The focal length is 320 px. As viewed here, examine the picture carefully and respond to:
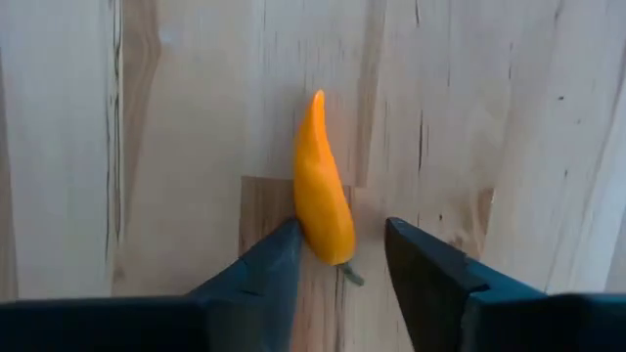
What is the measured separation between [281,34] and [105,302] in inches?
3.65

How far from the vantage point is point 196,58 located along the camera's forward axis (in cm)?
10.7

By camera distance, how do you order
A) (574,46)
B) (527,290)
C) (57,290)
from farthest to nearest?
(57,290) > (574,46) > (527,290)

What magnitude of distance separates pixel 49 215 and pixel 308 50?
0.115 meters

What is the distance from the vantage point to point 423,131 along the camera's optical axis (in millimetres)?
106

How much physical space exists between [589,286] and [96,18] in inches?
7.67

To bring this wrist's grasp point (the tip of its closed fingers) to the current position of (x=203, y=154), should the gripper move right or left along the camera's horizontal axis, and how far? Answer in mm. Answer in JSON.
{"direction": "left", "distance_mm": 51}

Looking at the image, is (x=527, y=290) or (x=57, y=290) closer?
(x=527, y=290)

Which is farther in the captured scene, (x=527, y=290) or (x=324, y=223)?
(x=324, y=223)

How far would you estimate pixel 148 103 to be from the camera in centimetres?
11.0

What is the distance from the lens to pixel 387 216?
4.39 inches

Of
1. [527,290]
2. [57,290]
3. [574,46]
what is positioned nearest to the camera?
[527,290]

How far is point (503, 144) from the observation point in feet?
0.345

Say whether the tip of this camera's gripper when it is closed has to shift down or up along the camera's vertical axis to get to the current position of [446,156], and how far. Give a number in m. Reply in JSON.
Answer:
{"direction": "up", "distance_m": 0.025}

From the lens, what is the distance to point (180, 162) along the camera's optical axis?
0.371 ft

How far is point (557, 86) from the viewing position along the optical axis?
101 millimetres

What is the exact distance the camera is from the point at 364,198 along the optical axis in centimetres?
11.1

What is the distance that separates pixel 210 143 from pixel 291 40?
45mm

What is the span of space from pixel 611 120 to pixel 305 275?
0.115m

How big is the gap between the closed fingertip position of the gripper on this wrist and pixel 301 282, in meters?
0.028

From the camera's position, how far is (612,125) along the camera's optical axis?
0.102 meters

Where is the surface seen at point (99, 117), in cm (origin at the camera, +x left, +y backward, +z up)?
(7.8, -11.2, 2.1)

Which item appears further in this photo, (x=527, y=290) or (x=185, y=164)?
(x=185, y=164)

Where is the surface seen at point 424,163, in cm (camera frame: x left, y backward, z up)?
(-3.6, -10.8, 0.5)

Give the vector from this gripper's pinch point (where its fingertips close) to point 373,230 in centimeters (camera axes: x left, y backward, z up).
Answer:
(-0.9, -0.4, 0.0)

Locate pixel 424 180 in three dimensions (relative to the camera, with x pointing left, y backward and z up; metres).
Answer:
(-0.037, -0.109, -0.001)

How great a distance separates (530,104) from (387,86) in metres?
0.047
